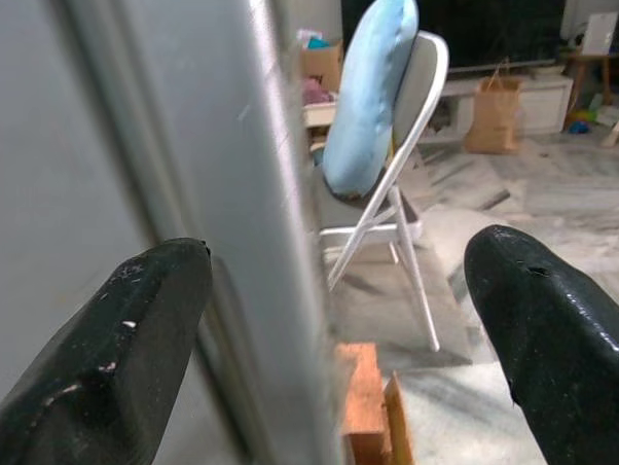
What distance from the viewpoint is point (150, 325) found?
0.225 feet

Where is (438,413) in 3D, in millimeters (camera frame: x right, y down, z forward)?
(288, 404, 923)

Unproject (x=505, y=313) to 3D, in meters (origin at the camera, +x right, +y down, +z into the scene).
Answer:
(0.040, 0.016, 0.084)

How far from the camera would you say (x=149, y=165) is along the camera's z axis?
106 millimetres

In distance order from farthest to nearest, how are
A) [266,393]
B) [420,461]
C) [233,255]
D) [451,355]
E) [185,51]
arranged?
[451,355] → [420,461] → [266,393] → [233,255] → [185,51]

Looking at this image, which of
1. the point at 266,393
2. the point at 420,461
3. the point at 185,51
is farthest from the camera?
the point at 420,461

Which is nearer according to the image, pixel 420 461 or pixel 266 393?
pixel 266 393

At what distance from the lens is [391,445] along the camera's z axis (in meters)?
0.798

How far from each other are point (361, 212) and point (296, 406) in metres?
0.793

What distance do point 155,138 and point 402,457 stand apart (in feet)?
2.925

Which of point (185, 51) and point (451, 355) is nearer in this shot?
point (185, 51)

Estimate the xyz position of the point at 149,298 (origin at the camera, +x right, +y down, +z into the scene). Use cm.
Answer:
(-2.7, 1.1, 7.0)

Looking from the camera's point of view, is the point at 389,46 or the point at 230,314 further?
the point at 389,46

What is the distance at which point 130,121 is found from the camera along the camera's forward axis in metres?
0.101

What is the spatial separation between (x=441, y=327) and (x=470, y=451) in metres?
0.312

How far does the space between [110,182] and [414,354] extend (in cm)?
103.2

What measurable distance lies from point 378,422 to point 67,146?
0.766m

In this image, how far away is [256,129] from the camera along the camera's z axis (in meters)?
0.102

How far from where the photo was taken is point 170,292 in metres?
0.077

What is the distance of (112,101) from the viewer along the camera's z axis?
99 millimetres

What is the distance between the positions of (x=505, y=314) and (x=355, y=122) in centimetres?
87.8

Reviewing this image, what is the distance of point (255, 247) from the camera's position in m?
0.116

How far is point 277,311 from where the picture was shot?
0.417 ft
